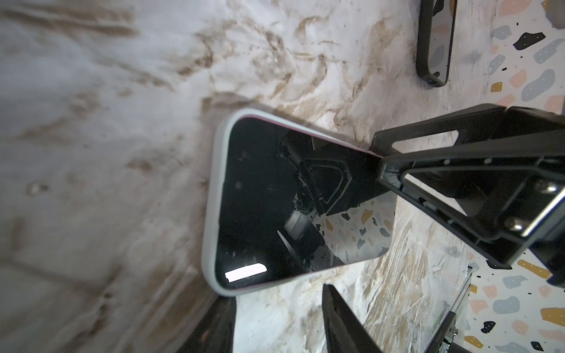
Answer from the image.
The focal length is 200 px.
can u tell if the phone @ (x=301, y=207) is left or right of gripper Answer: Right!
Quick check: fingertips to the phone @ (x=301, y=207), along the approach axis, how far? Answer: Around 3 cm to go.
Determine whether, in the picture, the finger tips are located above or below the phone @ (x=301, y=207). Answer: The finger tips appear below the phone @ (x=301, y=207) in the picture.
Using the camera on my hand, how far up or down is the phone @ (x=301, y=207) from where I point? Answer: It's 3 cm up.
